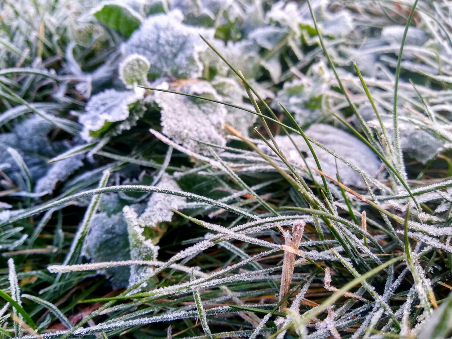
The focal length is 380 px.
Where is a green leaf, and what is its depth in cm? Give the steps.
Location: (119, 18)
Opposite edges: (96, 11), (139, 26)
Span in the image = √((139 - 96)² + (26 - 11)²) = 46 px
Real span ≈ 3.0 cm
Distance = focal length × real span / span in the image = 380 × 3.0 / 46 = 24.8 cm
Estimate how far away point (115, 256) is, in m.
0.22
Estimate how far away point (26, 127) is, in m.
0.26
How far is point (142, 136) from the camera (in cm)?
25.9
